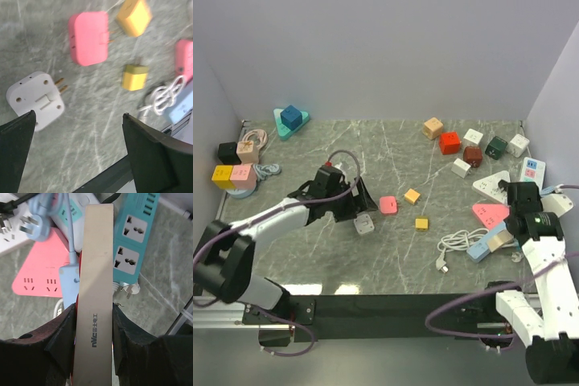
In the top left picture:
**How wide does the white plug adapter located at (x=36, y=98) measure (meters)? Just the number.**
0.056

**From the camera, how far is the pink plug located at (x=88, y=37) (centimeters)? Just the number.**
19.7

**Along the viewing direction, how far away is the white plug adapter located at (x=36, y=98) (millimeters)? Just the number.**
183

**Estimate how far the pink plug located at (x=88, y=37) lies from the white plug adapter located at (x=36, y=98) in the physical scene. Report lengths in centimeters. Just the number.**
9.9

